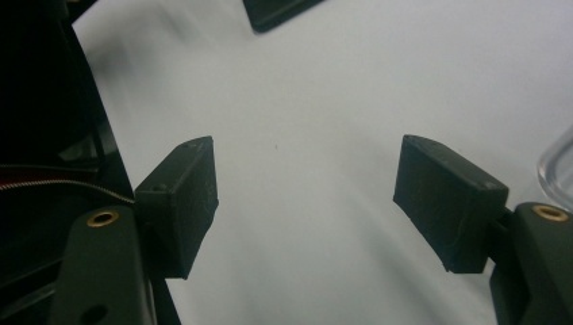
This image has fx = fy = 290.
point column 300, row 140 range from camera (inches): 8
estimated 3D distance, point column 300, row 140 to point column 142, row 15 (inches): 13
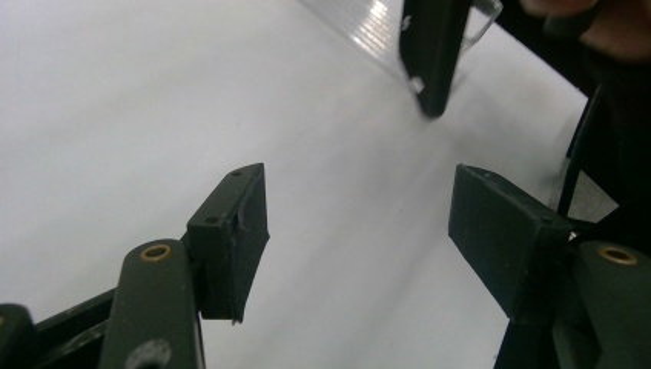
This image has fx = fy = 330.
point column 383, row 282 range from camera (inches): 9
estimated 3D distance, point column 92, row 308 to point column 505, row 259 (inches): 4
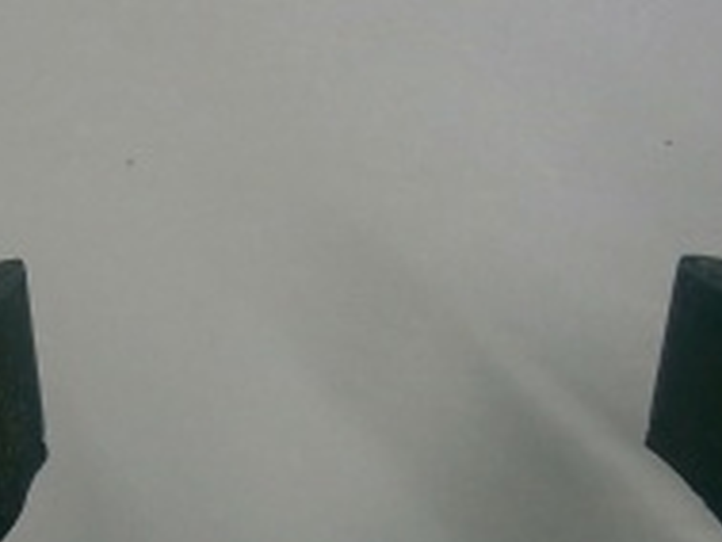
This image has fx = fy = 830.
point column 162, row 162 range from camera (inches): 7
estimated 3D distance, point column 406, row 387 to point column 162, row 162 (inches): 3
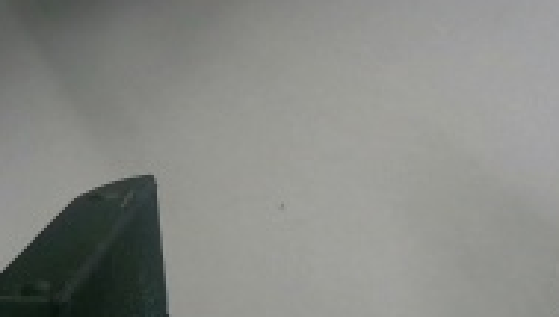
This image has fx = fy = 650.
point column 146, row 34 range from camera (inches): 11
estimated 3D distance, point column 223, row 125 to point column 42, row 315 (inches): 6
